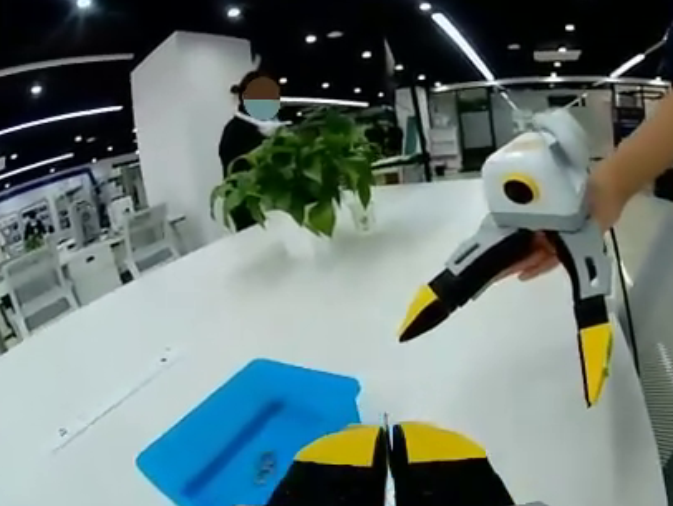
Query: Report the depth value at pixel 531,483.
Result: around 17.7 centimetres
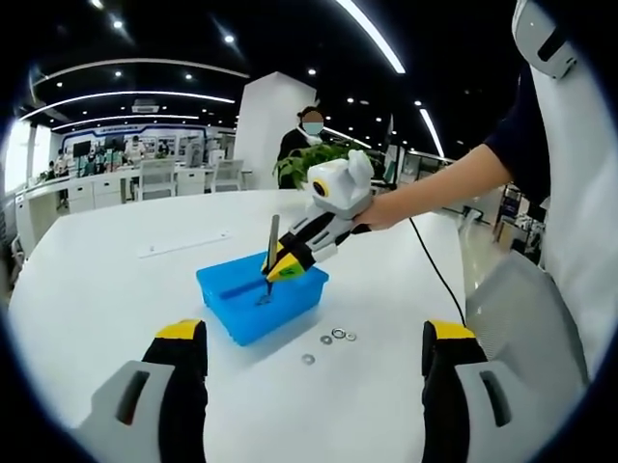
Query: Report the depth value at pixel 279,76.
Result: around 268.3 centimetres
